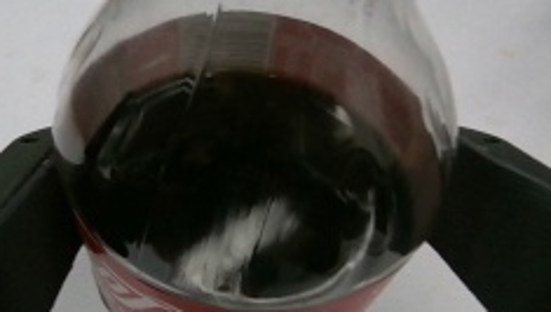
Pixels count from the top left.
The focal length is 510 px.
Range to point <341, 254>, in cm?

Somewhere near 7.4 centimetres.

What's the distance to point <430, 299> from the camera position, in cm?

Roughly 17.6 centimetres from the viewpoint.

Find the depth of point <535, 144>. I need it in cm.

Roughly 22.3 centimetres from the viewpoint.

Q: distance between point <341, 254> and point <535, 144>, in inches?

About 7.1 inches apart.

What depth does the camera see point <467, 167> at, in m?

About 0.093 metres from the camera.

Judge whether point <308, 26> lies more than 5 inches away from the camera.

No.

